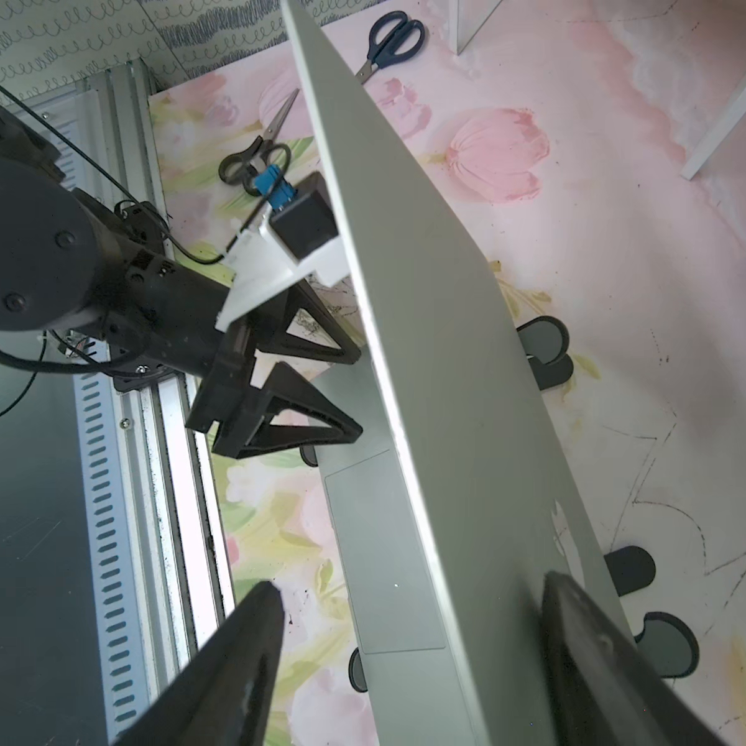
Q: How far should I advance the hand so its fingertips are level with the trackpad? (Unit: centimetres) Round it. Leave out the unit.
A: 15
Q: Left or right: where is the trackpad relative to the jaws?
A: left
